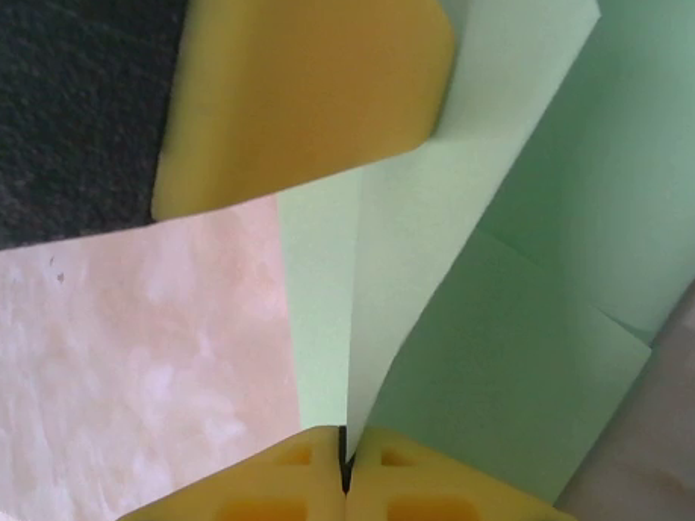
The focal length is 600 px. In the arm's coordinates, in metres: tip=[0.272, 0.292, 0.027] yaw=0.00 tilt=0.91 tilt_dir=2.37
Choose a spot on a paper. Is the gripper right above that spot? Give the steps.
Paper: pixel (512, 373)
Where the gripper would land: (402, 445)
Gap right in the image ≈ 0.020 m
Gap up in the image ≈ 0.013 m
Image right, in the arm's axes = (cos(yaw), sin(yaw)) = (cos(0.00), sin(0.00)) = (1.000, 0.000)
Image up, in the arm's axes = (-sin(yaw), cos(yaw)) = (0.000, 1.000)
Move = gap right · image right + gap up · image up = 0.020 · (1.000, 0.000) + 0.013 · (0.000, 1.000) = (0.020, 0.013) m
Goal = tip + move = (0.272, 0.292) + (0.020, 0.013) = (0.292, 0.305) m
Length of the move = √(0.020² + 0.013²) = 0.024 m
Lined up (within 0.02 m)? 0.024 ≥ 0.02, so no
